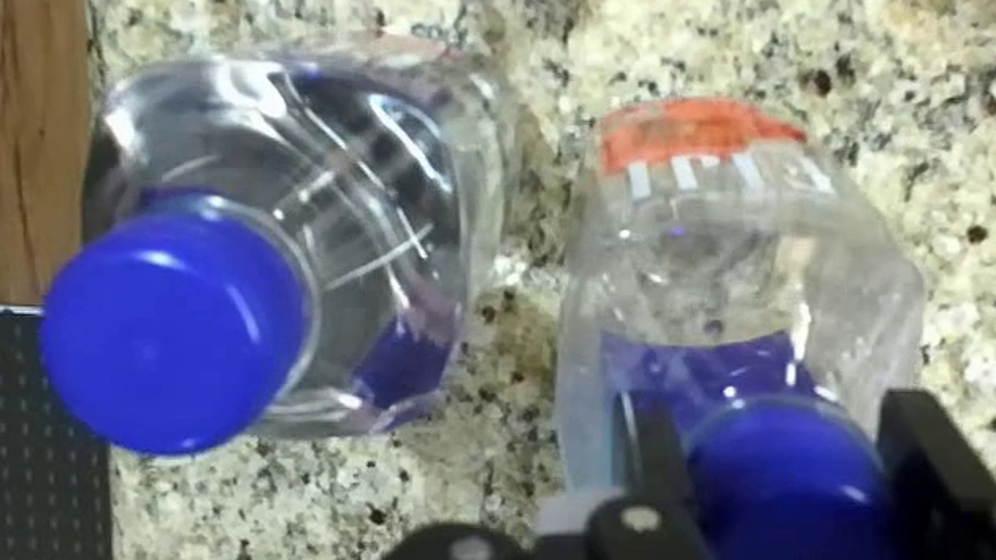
required jaw opening for the blue cap at (176, 300) (inches):
1.3
depth reading for the blue-capped bottle at (268, 284) (inches):
5.9
the blue cap at (176, 300) depth value (inches):
5.6
